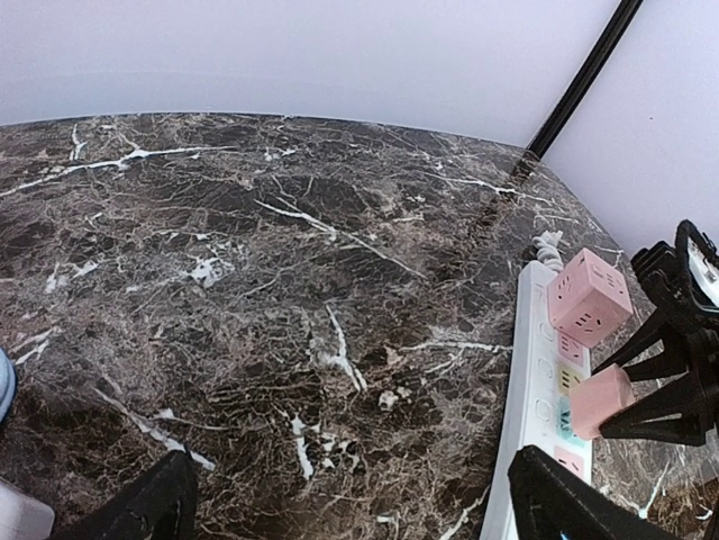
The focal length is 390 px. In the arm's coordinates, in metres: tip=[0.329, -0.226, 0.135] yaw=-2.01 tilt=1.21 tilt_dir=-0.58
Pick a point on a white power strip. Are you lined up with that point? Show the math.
White power strip: pixel (551, 362)
Spot straight below the gripper: (278, 523)
Gap right in the picture ≈ 0.208 m
Gap up in the picture ≈ 0.120 m
Picture right, in the arm's axes = (cos(yaw), sin(yaw)) = (cos(-2.01), sin(-2.01)) = (-0.425, -0.905)
Picture up, in the arm's axes = (-sin(yaw), cos(yaw)) = (0.905, -0.425)
Move = gap right × picture right + gap up × picture up = 0.208 × (-0.425, -0.905) + 0.120 × (0.905, -0.425) = (0.020, -0.239) m
Target = tip + move = (0.329, -0.226) + (0.020, -0.239) = (0.349, -0.465) m
Distance to move = √(0.020² + (-0.239)²) = 0.240 m
Lined up (within 0.02 m)? 0.240 ≥ 0.02, so no
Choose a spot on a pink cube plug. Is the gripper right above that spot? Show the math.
Pink cube plug: pixel (602, 394)
Spot straight below the gripper: (278, 523)
Gap right in the picture ≈ 0.197 m
Gap up in the picture ≈ 0.065 m
Picture right, in the arm's axes = (cos(yaw), sin(yaw)) = (cos(-2.01), sin(-2.01)) = (-0.425, -0.905)
Picture up, in the arm's axes = (-sin(yaw), cos(yaw)) = (0.905, -0.425)
Move = gap right × picture right + gap up × picture up = 0.197 × (-0.425, -0.905) + 0.065 × (0.905, -0.425) = (-0.025, -0.206) m
Target = tip + move = (0.329, -0.226) + (-0.025, -0.206) = (0.304, -0.432) m
Distance to move = √((-0.025)² + (-0.206)²) = 0.208 m
Lined up (within 0.02 m)? 0.208 ≥ 0.02, so no
